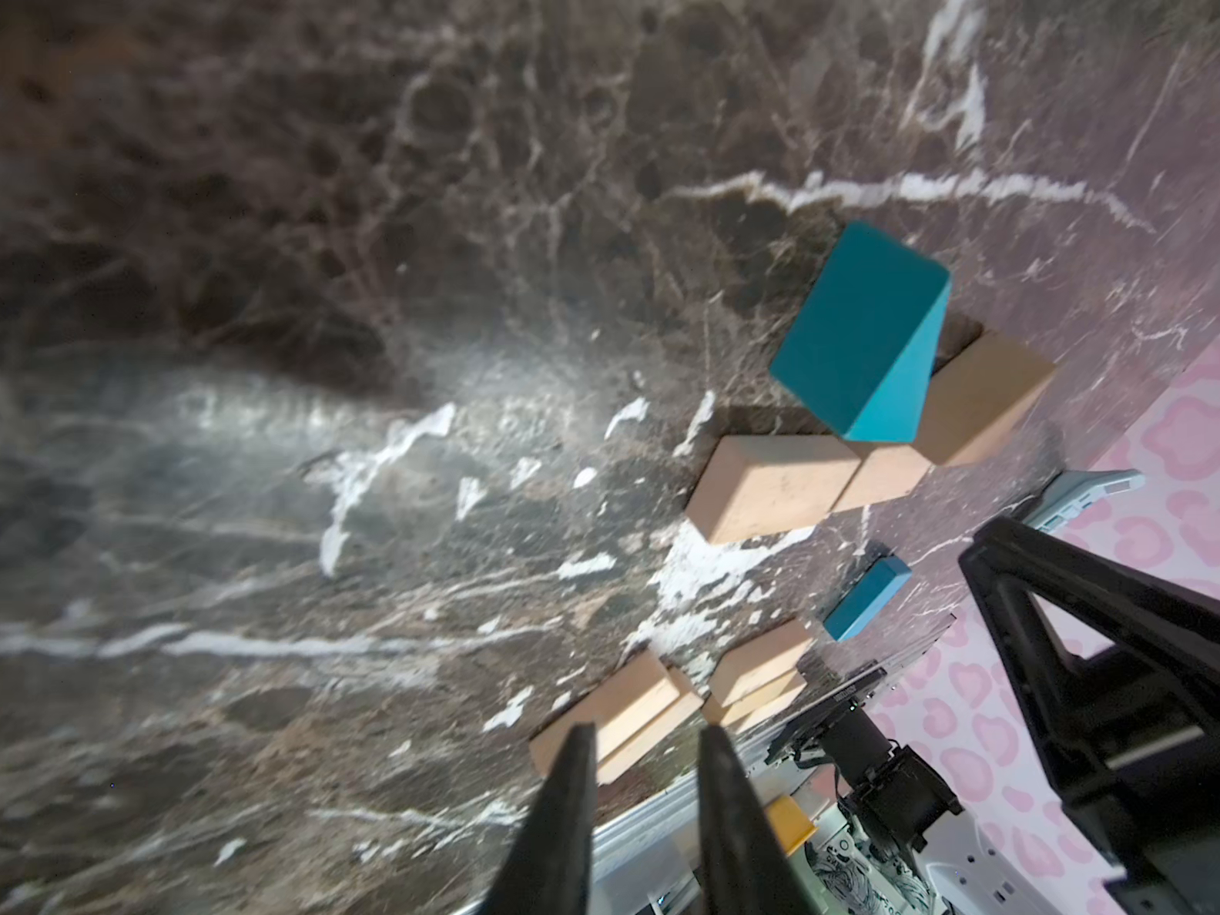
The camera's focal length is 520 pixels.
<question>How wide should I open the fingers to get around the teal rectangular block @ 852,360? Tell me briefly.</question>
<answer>In reality, the teal rectangular block @ 852,360 is 3.4 centimeters wide.</answer>
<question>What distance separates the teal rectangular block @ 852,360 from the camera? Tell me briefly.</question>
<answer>Relative to the camera, the teal rectangular block @ 852,360 sits at a depth of 12.3 centimeters.</answer>
